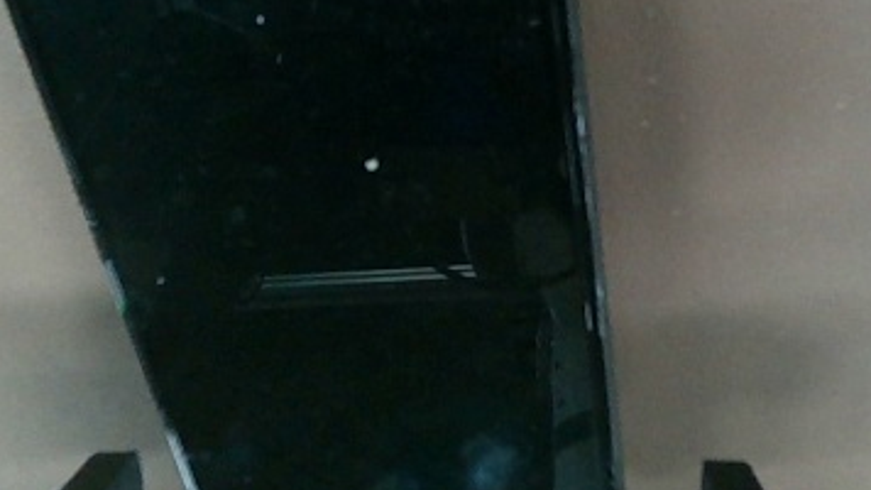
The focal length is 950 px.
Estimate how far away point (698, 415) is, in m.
0.167
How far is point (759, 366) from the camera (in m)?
0.163
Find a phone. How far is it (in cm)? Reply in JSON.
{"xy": [338, 229], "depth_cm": 12.6}
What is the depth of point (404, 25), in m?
0.113
